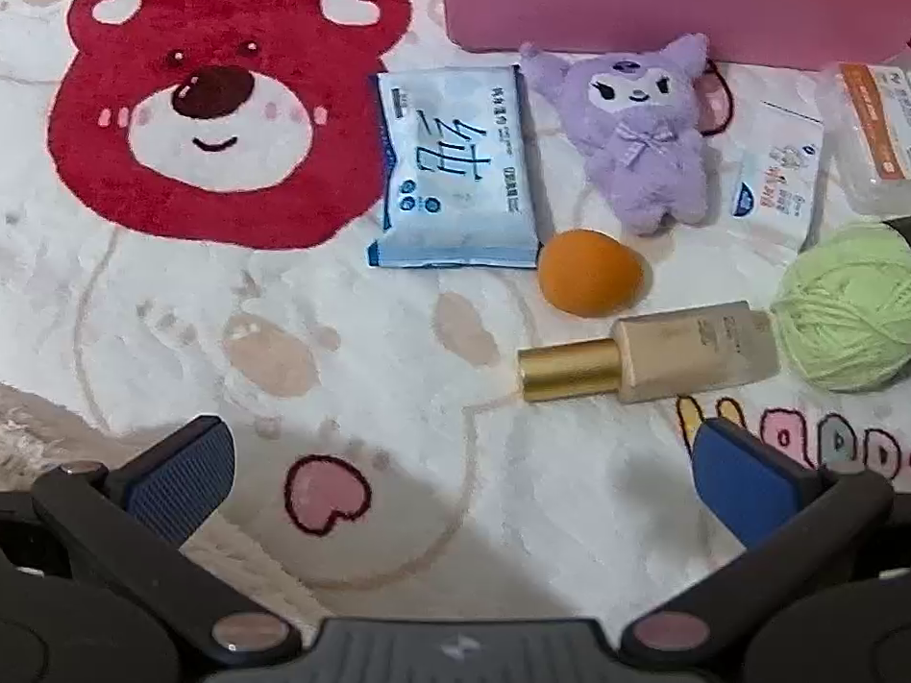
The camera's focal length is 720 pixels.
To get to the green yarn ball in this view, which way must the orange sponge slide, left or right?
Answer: right
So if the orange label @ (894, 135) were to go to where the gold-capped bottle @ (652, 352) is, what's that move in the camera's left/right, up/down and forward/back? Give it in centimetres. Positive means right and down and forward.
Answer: -15.9, 11.3, -3.6
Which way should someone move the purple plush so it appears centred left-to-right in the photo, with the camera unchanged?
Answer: left
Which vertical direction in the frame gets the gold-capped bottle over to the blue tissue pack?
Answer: up
